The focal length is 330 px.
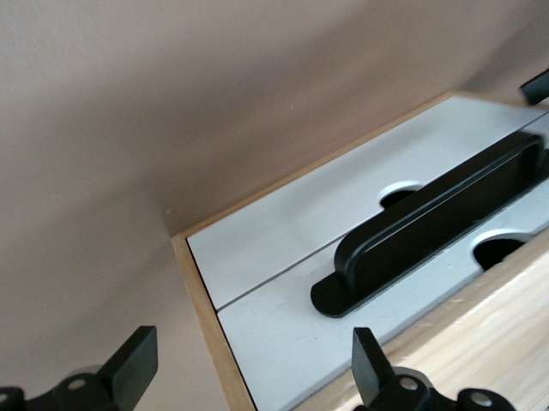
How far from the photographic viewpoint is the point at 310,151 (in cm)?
33.2

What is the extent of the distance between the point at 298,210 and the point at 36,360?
268mm

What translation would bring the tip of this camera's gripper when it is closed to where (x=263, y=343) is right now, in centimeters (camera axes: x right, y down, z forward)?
(0.3, 1.6, 2.9)

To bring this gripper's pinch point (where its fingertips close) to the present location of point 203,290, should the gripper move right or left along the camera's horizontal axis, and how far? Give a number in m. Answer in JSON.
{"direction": "left", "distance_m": 0.044}

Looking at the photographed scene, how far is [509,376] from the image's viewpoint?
24.1 centimetres

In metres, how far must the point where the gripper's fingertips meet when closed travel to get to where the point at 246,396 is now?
0.037

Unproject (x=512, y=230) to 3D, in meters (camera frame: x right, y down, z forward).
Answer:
(0.150, 0.014, 0.210)

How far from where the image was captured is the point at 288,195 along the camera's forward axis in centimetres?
31.4

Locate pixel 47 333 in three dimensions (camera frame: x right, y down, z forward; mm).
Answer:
(-201, 109, 288)

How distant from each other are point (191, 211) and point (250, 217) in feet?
0.174

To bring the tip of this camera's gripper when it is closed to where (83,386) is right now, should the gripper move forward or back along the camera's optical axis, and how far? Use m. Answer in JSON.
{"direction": "back", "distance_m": 0.061}

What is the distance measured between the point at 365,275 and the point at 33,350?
0.293 m

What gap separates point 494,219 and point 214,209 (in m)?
0.224

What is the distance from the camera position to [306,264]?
235 millimetres

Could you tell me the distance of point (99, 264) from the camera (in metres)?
0.284

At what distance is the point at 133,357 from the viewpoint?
126mm

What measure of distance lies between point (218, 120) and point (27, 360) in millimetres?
269

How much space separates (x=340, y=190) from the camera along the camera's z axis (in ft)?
0.982

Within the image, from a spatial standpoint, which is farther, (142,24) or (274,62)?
(274,62)

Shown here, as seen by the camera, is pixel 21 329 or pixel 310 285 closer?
pixel 310 285

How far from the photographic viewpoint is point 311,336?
189mm

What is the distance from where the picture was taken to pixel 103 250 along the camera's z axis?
28.0 centimetres

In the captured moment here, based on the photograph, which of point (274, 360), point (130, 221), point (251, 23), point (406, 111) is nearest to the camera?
point (274, 360)

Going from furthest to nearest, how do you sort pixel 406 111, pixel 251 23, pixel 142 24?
pixel 406 111 > pixel 251 23 > pixel 142 24

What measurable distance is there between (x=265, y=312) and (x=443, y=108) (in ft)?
0.985

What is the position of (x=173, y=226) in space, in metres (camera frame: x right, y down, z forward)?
(-0.094, 0.016, 0.301)

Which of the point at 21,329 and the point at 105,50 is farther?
the point at 21,329
